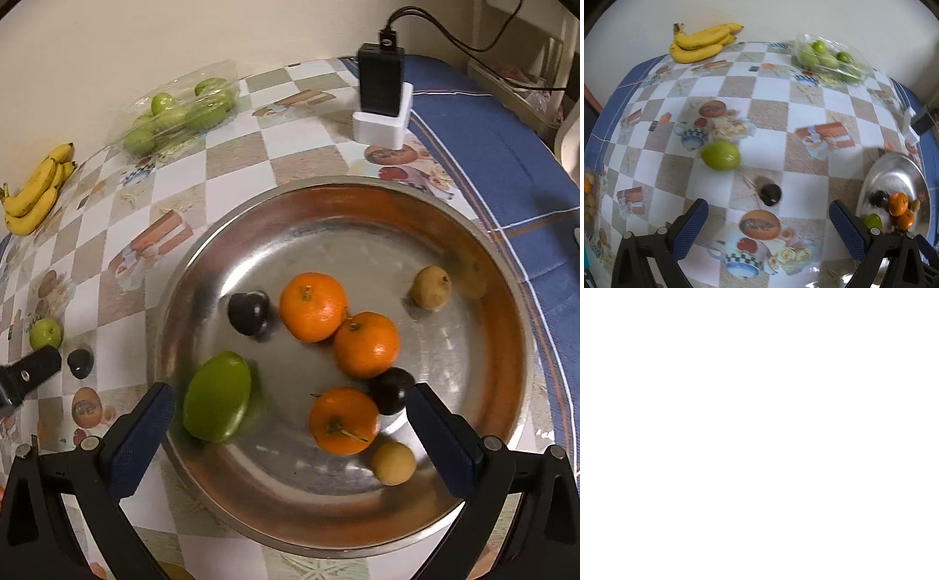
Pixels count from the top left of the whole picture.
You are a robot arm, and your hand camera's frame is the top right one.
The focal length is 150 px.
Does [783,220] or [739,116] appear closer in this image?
[783,220]

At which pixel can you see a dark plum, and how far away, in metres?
(770,194), 0.159 metres

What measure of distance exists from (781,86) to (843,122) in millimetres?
132

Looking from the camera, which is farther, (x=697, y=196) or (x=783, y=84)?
(x=783, y=84)

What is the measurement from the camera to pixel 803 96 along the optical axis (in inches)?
9.79

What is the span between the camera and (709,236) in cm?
15.2

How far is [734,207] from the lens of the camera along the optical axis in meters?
0.170

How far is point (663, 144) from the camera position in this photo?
0.213 m

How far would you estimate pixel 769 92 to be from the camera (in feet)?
0.828

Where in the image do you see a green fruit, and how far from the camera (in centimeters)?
[720, 156], 16.8 centimeters

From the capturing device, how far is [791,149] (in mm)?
204

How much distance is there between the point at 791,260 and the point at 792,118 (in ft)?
0.682

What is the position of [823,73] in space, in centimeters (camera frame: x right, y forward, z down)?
(13.7, 28.3, -16.3)

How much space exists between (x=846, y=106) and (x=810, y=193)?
18.4cm

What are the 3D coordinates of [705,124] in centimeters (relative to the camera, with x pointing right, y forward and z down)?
(-9.0, 22.6, -3.2)

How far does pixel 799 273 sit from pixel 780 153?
170 mm

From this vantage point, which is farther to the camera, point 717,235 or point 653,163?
point 653,163

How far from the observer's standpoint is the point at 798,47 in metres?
0.264

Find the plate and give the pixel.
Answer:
(900,172)

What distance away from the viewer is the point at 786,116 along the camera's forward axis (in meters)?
0.229
